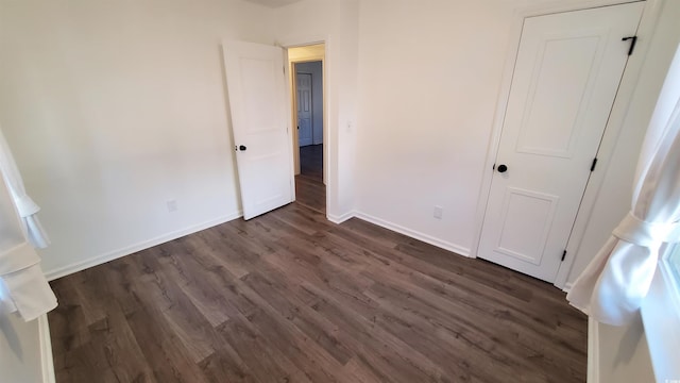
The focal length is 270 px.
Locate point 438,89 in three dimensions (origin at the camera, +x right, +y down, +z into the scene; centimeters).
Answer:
(90, -93, 247)

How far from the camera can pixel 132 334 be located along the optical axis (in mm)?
1804

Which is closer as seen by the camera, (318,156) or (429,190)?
(429,190)

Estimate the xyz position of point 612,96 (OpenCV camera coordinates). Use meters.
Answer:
(1.79, -0.62, 1.77)

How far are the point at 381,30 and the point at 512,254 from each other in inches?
97.2

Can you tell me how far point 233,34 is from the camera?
296cm

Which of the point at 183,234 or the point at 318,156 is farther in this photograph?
the point at 318,156

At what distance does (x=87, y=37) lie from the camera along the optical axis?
7.06 feet

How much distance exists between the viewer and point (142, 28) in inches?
93.9

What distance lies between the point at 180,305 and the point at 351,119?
7.99 ft

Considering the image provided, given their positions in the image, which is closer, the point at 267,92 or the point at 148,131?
the point at 148,131

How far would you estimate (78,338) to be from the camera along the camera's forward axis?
1760 millimetres

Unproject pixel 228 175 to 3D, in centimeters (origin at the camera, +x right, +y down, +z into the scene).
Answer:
(-136, -20, 332)

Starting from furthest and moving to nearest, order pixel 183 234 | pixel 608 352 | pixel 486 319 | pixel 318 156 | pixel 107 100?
pixel 318 156, pixel 183 234, pixel 107 100, pixel 486 319, pixel 608 352

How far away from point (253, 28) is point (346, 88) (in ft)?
4.30

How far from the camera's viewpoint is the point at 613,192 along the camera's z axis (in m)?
1.86

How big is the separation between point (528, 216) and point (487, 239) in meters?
0.41

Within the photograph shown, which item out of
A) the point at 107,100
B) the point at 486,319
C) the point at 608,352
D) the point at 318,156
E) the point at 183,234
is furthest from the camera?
the point at 318,156

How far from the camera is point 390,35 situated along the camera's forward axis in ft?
8.73

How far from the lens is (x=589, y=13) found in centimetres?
175

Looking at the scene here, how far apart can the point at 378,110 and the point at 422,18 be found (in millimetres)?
906

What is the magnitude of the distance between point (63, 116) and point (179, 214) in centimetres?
127

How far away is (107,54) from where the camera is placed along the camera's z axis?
2.26 m
